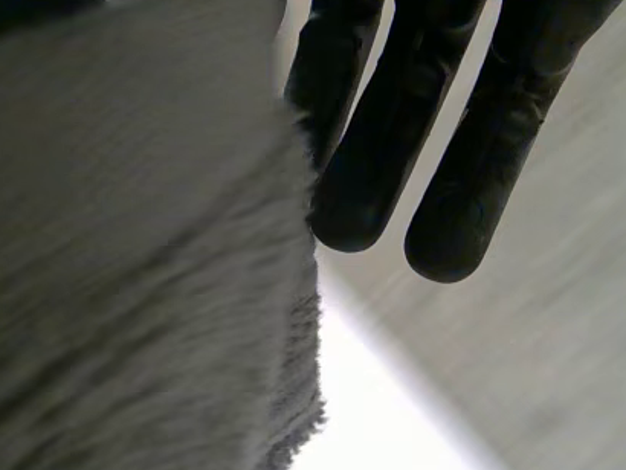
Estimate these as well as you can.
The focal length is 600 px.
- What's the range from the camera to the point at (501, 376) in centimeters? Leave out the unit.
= 62.2
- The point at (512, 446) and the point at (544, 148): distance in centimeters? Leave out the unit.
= 29.3
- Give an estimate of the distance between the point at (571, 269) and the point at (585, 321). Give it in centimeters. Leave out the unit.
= 5.0
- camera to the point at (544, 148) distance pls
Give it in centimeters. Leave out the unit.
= 61.3
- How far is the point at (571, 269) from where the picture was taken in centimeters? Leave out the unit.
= 59.2
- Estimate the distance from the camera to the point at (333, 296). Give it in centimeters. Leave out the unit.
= 61.2
